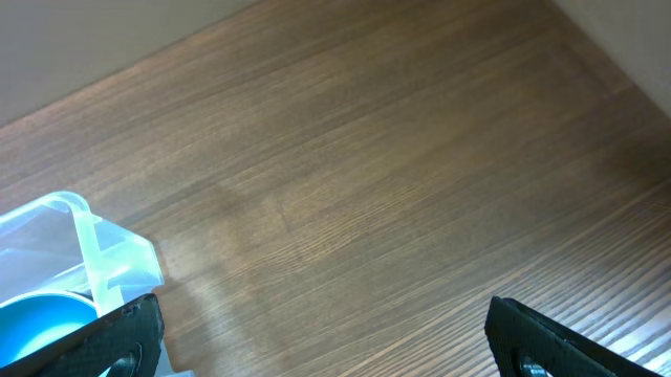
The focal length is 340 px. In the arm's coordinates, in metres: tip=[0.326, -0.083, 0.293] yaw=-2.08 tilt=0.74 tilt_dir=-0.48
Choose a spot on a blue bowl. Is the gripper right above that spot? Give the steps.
Blue bowl: at (43, 314)
Spot straight below the gripper: (342, 300)
Error right in the picture: about -0.312 m
Error up in the picture: about -0.017 m
Picture right, in the arm's axes = (cos(yaw), sin(yaw)) = (cos(-2.08), sin(-2.08)) = (-0.487, -0.873)
Picture up, in the arm's axes = (-sin(yaw), cos(yaw)) = (0.873, -0.487)
Move = error right * picture right + error up * picture up = -0.312 * (-0.487, -0.873) + (-0.017) * (0.873, -0.487) = (0.137, 0.281) m
Goal = tip + move = (0.326, -0.083) + (0.137, 0.281) = (0.463, 0.198) m
Distance to move = sqrt(0.137^2 + 0.281^2) = 0.313 m
Lined up (within 0.02 m)? 0.313 >= 0.02, so no
